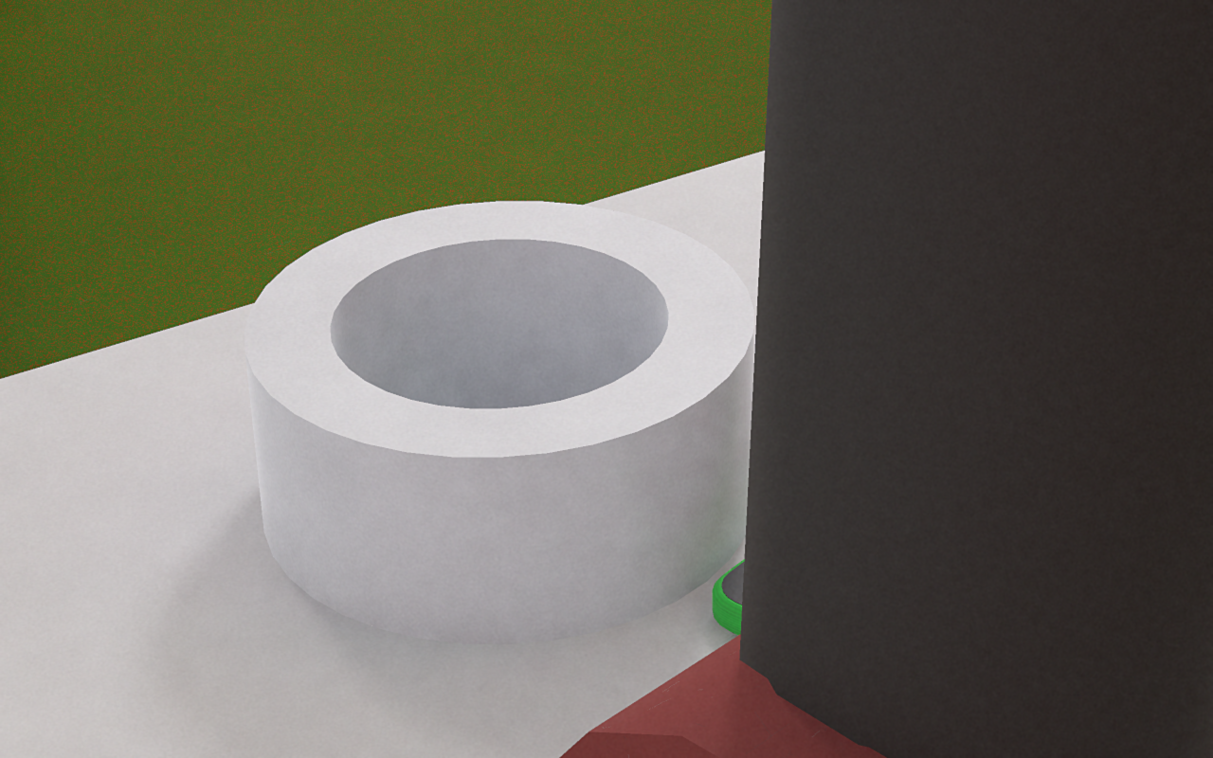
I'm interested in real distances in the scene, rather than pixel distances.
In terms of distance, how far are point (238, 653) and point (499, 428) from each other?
77mm

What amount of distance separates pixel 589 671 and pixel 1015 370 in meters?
0.312

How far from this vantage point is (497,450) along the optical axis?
61.2cm

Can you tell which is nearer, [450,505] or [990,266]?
[990,266]

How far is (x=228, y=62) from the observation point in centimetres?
293.1

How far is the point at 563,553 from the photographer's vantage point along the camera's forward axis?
24.58 inches

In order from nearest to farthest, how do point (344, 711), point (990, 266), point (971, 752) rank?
point (990, 266) < point (971, 752) < point (344, 711)

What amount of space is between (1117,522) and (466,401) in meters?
0.387

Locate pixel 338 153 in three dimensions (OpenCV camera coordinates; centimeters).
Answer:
(-25.1, -21.2, 275.2)

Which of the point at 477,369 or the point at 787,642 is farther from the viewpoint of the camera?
the point at 477,369

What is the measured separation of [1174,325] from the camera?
0.324 metres

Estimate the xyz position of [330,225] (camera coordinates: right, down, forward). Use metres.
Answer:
(-0.247, -0.138, 2.629)

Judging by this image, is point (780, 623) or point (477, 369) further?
point (477, 369)

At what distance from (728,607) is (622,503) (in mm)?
33

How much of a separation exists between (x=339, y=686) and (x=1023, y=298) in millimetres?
329

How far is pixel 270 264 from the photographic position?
2569 mm

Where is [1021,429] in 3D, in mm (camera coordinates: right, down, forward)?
(46, 6, 328)

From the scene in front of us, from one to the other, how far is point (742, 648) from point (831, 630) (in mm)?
28

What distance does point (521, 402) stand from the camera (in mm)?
714

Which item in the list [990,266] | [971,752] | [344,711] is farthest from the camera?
[344,711]

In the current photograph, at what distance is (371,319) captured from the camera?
683mm

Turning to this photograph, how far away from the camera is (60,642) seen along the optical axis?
639 millimetres

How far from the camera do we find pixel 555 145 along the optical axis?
2753 mm
